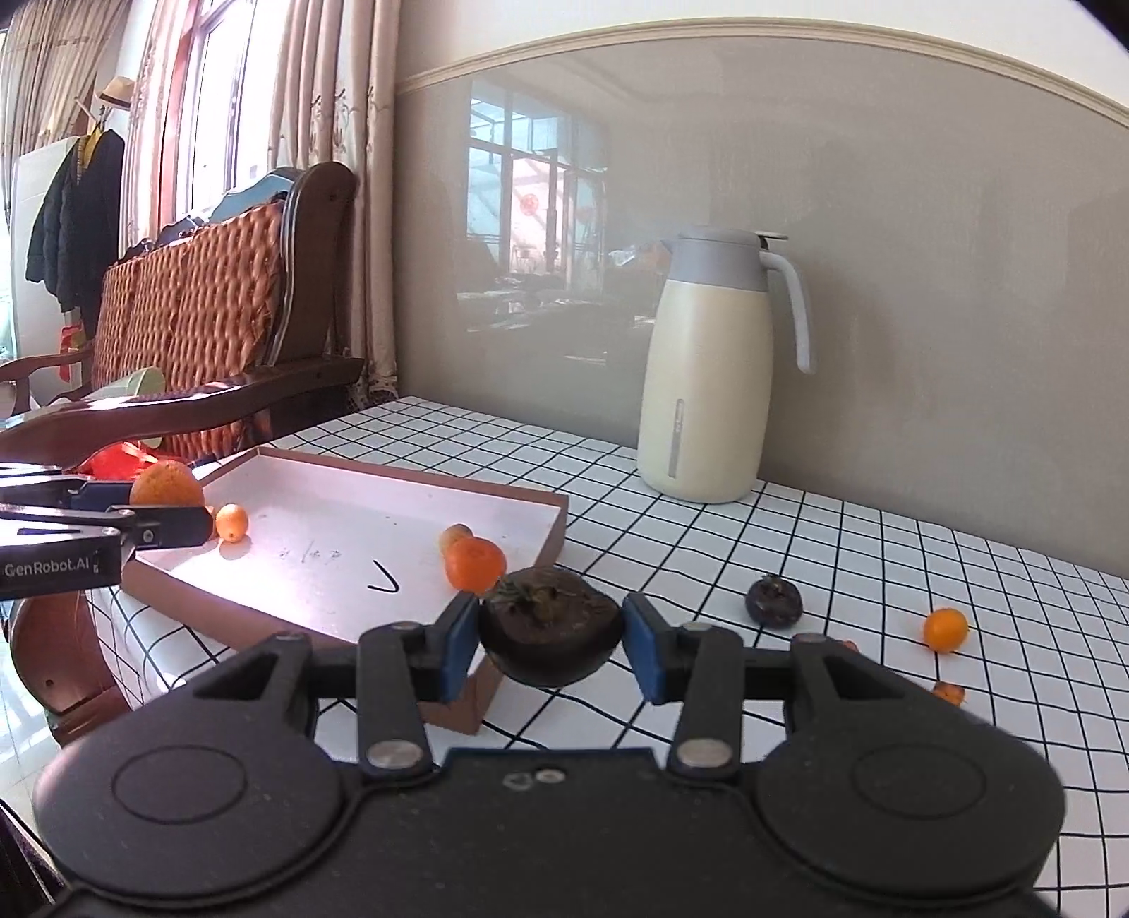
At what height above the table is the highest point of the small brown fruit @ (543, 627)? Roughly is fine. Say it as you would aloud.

fifteen centimetres

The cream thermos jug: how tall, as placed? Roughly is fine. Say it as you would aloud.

twenty-five centimetres

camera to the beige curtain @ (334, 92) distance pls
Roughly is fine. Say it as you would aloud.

sixty-eight centimetres

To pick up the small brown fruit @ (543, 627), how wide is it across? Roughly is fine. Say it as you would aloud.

three centimetres

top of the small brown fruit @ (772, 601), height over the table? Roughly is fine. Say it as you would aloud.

three centimetres

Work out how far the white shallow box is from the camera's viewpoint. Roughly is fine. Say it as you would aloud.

forty centimetres

